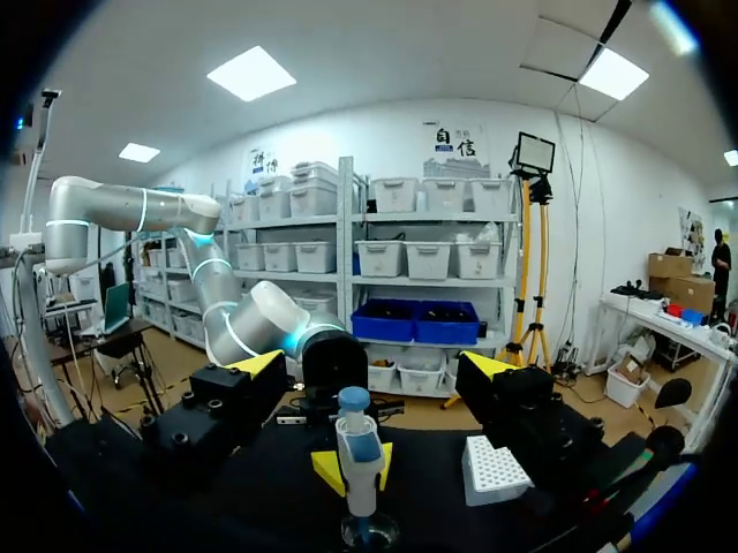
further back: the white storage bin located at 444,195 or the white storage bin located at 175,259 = The white storage bin located at 175,259.
